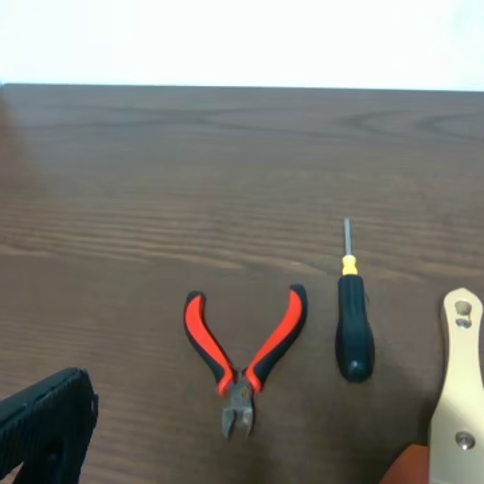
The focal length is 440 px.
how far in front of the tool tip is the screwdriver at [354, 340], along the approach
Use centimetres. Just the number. 14.1
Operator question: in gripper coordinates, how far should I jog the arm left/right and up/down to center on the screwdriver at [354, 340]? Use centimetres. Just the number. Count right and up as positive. [2.8, -9.8]
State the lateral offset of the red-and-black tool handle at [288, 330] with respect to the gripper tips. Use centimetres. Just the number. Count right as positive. -1.2
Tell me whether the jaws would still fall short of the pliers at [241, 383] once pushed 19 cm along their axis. Nope.
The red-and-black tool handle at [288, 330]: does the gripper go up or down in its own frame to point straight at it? down
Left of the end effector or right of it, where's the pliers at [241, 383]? left
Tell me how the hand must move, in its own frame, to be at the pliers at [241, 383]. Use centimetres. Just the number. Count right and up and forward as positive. [-3.9, -11.5, 12.3]
